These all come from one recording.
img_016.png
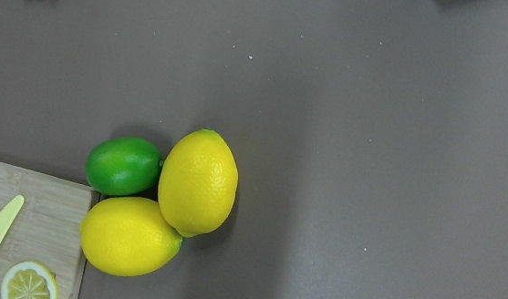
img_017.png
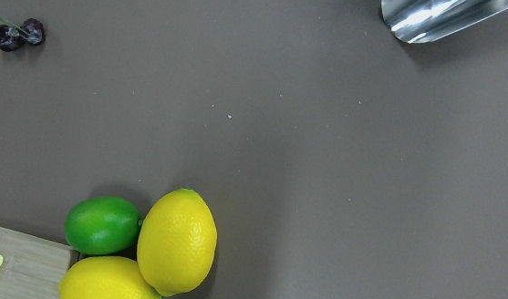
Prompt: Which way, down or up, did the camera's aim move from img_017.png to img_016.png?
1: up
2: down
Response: 2

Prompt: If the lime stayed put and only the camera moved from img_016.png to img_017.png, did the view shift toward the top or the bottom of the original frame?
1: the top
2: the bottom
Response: 1

